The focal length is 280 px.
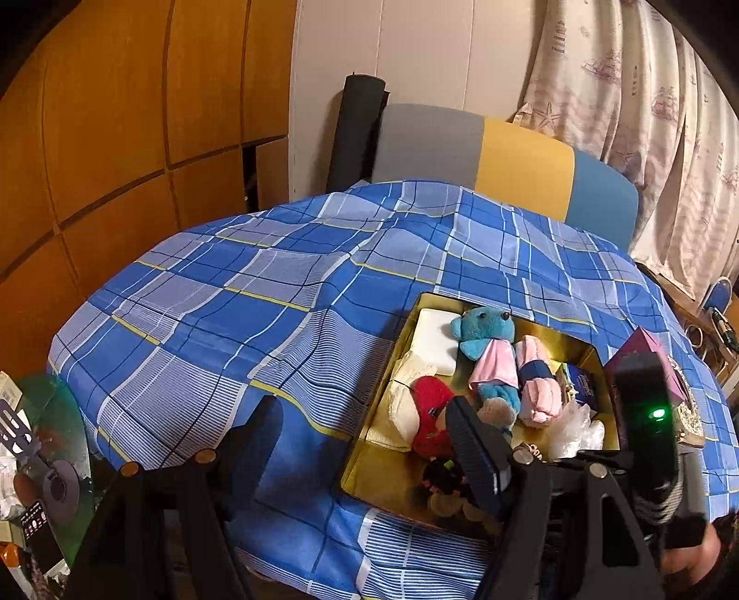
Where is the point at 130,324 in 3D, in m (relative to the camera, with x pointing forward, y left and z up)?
(0.354, 0.385, -0.003)

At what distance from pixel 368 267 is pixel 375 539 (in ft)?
1.387

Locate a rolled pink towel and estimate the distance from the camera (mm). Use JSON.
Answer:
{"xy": [538, 383], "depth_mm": 269}

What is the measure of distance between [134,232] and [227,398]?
0.650 meters

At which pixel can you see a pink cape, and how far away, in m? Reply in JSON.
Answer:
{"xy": [490, 351], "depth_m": 0.300}

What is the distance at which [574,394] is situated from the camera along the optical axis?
0.273 meters

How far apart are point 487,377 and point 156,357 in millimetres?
420

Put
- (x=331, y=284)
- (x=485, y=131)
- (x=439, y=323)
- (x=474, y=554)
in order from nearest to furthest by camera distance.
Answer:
(x=474, y=554) → (x=439, y=323) → (x=331, y=284) → (x=485, y=131)

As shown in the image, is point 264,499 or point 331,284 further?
point 331,284

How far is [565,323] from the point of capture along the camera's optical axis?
1.384 feet

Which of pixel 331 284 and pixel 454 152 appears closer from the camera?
pixel 331 284

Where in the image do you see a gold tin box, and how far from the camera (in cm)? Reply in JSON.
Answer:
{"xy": [384, 462], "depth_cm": 24.5}

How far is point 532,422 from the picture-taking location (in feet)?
0.830

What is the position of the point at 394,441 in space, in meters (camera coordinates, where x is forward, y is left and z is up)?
(0.252, -0.030, -0.113)

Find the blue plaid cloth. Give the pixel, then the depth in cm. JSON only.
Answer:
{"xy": [240, 296], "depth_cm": 43.0}

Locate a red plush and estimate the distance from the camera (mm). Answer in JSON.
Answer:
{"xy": [432, 411], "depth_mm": 263}

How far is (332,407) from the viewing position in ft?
0.941

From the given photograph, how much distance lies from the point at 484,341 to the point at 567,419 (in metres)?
0.134

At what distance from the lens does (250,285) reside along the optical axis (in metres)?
0.451

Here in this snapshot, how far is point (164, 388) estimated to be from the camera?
0.280m

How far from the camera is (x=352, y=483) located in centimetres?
22.4

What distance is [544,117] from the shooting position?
778 millimetres

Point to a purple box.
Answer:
[639, 343]
